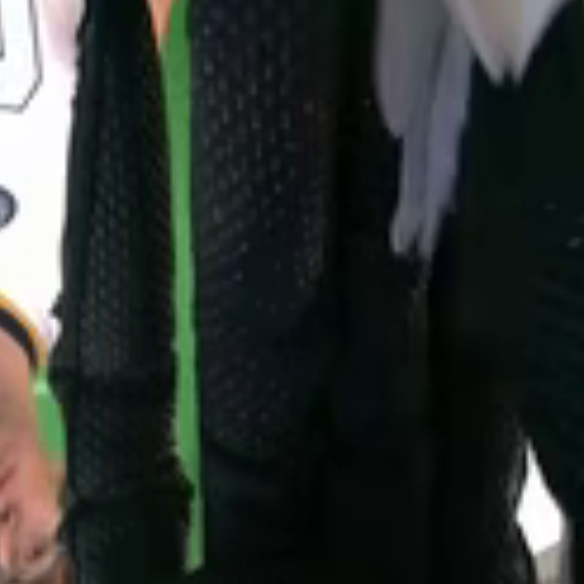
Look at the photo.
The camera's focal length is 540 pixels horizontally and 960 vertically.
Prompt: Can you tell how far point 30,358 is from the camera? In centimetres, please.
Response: 74.0 centimetres.

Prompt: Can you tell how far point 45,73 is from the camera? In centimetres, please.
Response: 63.6 centimetres.

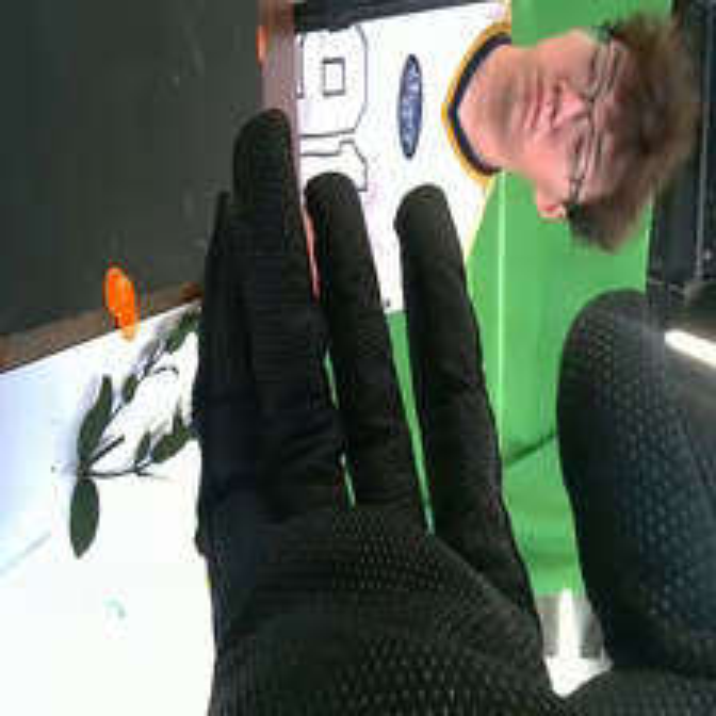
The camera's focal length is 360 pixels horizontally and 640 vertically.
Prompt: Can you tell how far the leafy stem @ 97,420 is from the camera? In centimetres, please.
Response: 15.8 centimetres.

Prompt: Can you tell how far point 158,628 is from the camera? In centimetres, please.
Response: 19.6 centimetres.

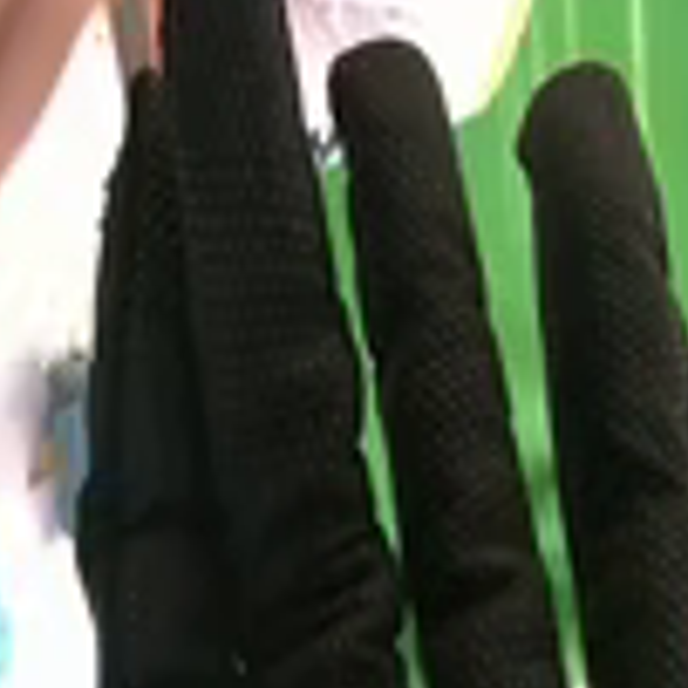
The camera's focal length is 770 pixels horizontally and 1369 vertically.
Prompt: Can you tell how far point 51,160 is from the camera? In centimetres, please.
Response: 35.1 centimetres.

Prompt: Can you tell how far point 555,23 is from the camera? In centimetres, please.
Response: 119.9 centimetres.

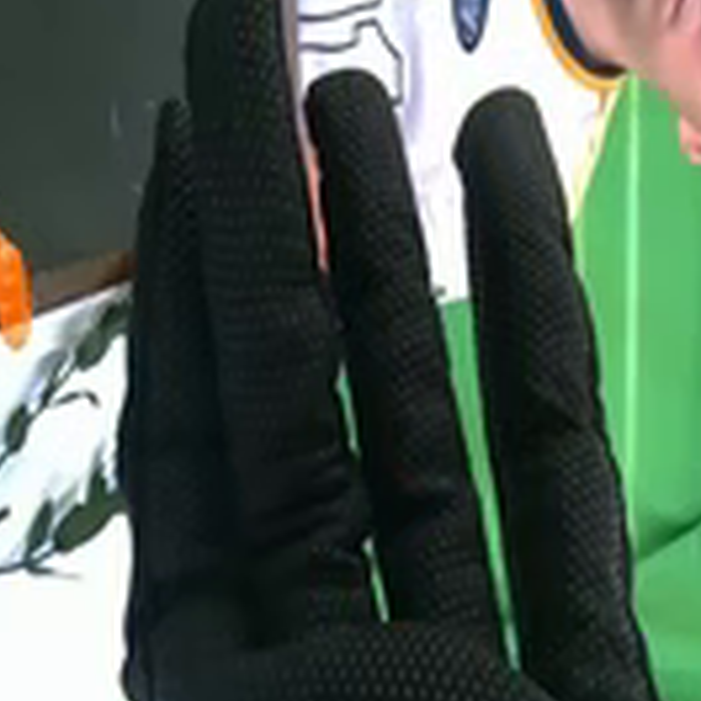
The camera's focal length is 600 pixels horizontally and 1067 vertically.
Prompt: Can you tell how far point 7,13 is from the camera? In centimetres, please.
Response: 18.3 centimetres.

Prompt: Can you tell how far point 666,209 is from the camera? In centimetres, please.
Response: 114.2 centimetres.

